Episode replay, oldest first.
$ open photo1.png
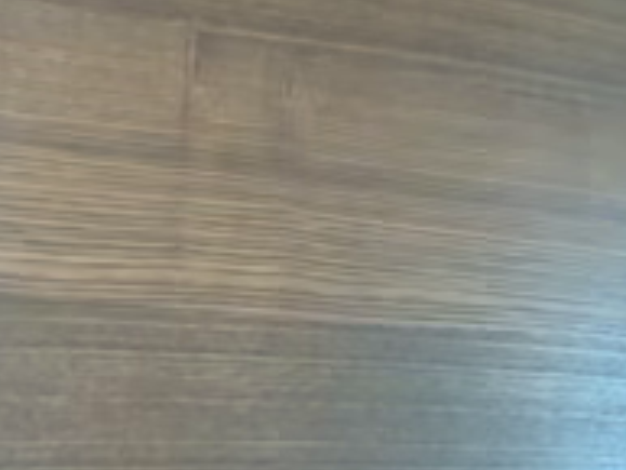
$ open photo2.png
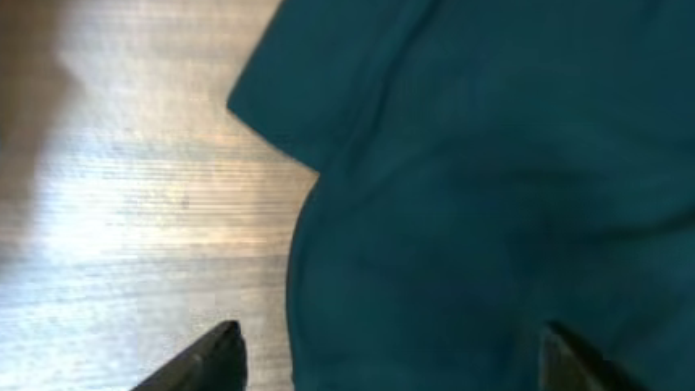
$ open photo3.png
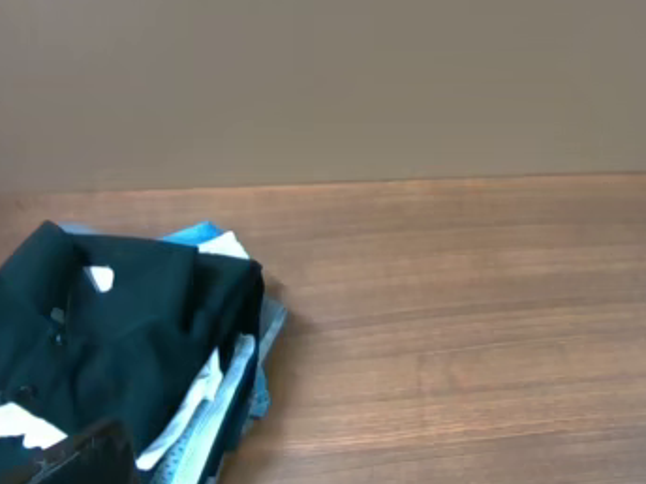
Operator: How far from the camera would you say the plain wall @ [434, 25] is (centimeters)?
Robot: The z-distance from the camera to the plain wall @ [434, 25] is 64.2 cm.
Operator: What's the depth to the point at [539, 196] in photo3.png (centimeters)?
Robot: In camera coordinates, the point at [539, 196] in photo3.png has a depth of 80.7 cm.
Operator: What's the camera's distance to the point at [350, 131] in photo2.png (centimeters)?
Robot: The point at [350, 131] in photo2.png sits 28.9 cm from the camera.
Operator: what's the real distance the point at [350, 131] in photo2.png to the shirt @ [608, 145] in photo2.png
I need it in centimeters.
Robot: The distance from the point at [350, 131] in photo2.png to the shirt @ [608, 145] in photo2.png is 15.9 cm.
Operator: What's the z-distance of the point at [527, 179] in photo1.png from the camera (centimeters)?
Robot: In camera coordinates, the point at [527, 179] in photo1.png has a depth of 43.3 cm.
